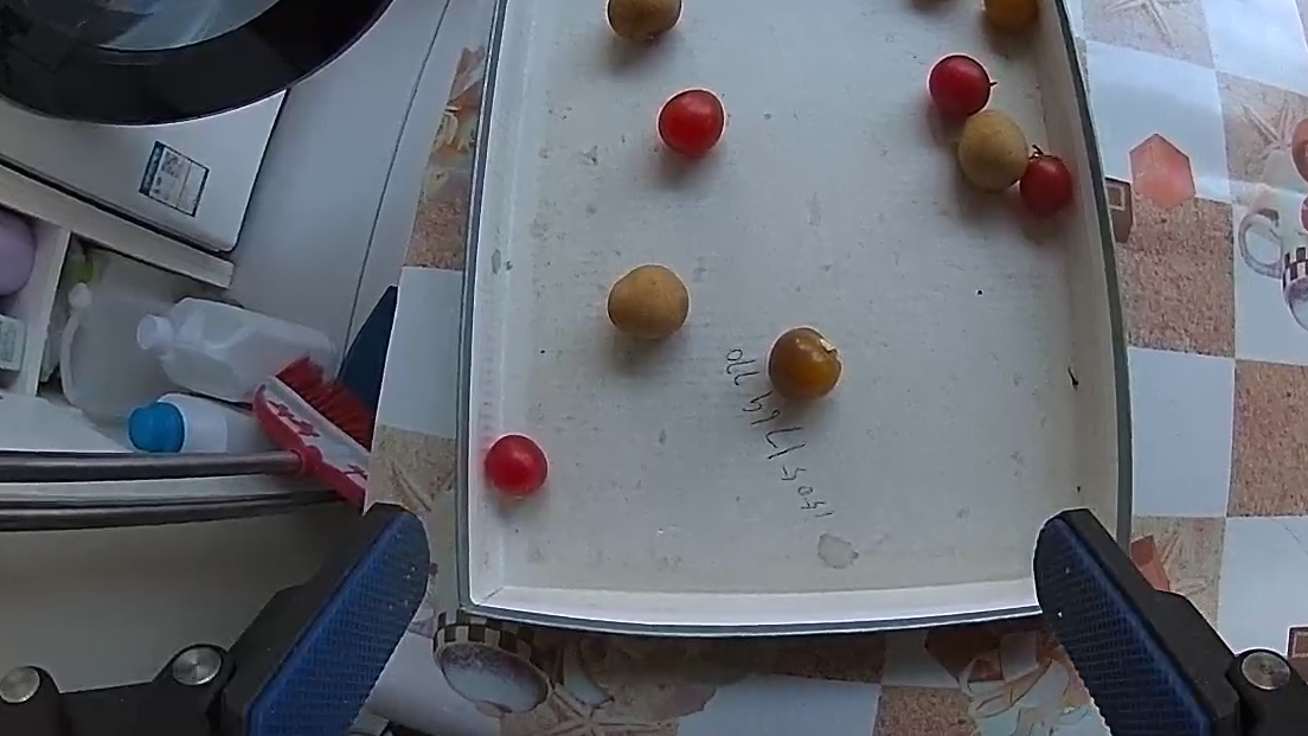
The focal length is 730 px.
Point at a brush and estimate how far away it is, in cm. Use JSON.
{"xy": [313, 428], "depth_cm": 61.7}
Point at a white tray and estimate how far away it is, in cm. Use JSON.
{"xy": [793, 558], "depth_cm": 23.0}
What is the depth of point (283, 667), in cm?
6.4
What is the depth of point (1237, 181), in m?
0.249
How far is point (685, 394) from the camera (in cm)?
24.3
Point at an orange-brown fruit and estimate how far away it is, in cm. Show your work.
Pixel: (805, 363)
Endpoints: (791, 328), (815, 399)
Span in the image = √((815 - 791)² + (399 - 328)²) = 75 px
Physical span ≈ 2.3 cm
Depth = focal length × physical span / span in the image = 730 × 2.3 / 75 = 22.4 cm
